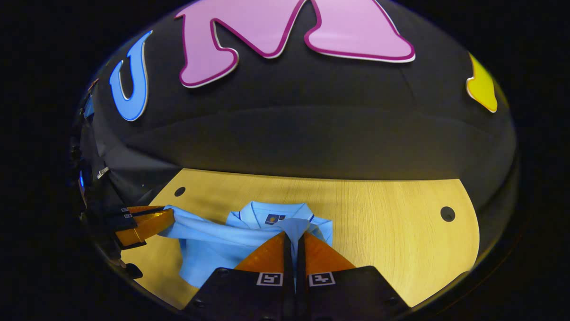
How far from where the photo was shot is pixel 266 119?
0.25 metres

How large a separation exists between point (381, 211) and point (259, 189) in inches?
12.78

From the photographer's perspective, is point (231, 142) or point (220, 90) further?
point (231, 142)

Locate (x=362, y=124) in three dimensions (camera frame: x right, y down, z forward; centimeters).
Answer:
(12.6, -6.9, 22.0)

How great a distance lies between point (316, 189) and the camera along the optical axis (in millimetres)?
379

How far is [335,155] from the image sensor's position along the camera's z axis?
0.969 feet

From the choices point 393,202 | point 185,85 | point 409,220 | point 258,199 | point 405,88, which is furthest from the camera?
point 258,199

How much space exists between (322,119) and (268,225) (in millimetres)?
272

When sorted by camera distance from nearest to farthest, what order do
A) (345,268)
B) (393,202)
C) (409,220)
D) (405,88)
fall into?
(345,268)
(405,88)
(409,220)
(393,202)

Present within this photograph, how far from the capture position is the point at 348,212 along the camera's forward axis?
12.03 inches

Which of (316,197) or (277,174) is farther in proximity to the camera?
(277,174)

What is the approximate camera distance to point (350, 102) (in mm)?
195

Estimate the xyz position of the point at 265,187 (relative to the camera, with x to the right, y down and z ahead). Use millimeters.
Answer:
(-56, 85, 418)

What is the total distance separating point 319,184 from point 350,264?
1.071ft

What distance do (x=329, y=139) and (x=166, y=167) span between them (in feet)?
2.17

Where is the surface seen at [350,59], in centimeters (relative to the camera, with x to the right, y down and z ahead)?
(8.2, -15.0, 14.1)

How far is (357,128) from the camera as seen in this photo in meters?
0.23

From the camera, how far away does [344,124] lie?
229mm

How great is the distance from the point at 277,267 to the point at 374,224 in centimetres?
28.2

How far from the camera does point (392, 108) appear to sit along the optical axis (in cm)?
17.9

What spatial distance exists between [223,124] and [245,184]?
0.752 feet

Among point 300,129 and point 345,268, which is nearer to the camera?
point 345,268

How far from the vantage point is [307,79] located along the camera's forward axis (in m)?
0.18
